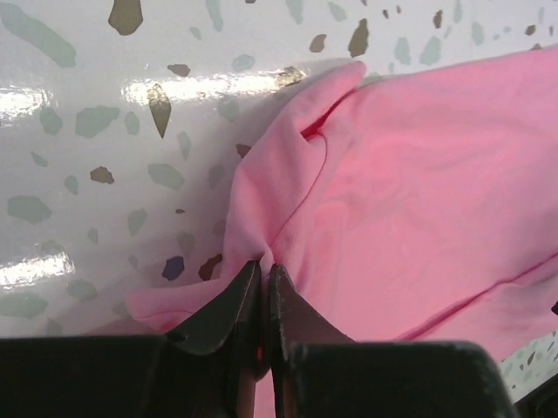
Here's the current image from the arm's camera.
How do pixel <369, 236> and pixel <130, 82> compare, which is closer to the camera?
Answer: pixel <130, 82>
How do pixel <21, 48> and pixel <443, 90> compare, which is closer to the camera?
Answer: pixel <21, 48>
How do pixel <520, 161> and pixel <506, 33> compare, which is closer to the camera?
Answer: pixel <506, 33>
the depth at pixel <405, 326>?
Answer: 12.4 inches
